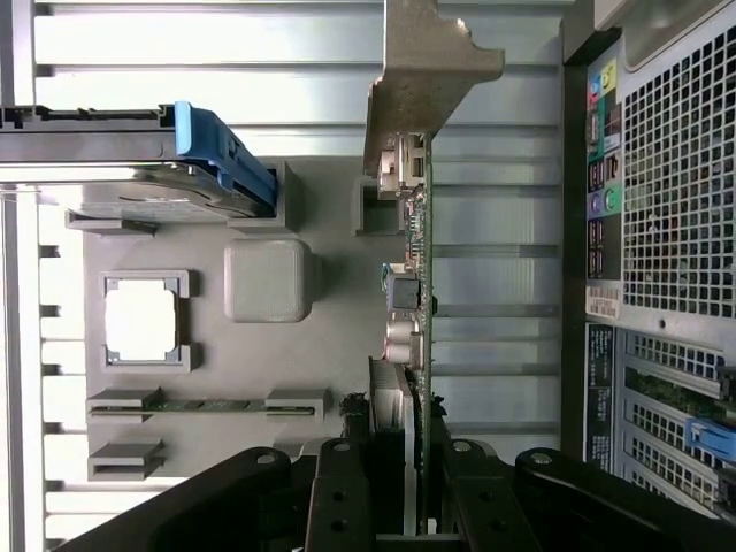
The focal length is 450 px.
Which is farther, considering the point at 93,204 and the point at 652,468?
the point at 652,468

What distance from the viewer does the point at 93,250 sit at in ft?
0.964

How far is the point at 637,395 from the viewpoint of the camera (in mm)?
263

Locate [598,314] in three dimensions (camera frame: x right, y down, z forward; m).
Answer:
(0.138, 0.020, 0.268)

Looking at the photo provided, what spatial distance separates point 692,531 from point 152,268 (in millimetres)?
297

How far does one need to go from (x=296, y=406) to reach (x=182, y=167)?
0.556 feet

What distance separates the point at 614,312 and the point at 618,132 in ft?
0.325

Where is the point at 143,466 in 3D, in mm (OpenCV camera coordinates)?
(-137, 113, 275)

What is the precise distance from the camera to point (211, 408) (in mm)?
279

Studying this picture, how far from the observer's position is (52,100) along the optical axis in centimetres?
30.0

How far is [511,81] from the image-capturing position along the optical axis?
11.60 inches

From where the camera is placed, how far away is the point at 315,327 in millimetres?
297

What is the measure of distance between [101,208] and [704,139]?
269 millimetres

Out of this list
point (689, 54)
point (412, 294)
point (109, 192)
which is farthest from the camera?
point (689, 54)

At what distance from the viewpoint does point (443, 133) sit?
297mm

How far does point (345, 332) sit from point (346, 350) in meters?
0.011

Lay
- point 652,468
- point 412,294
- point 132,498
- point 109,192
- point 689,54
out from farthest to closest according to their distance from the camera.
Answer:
point 132,498, point 652,468, point 689,54, point 109,192, point 412,294

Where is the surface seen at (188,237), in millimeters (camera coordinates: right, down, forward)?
(-117, -29, 294)

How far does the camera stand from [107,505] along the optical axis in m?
0.309

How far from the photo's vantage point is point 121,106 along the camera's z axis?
0.985 ft

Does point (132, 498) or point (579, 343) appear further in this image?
point (132, 498)

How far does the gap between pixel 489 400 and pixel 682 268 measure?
0.479 feet

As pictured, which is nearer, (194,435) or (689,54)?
(689,54)
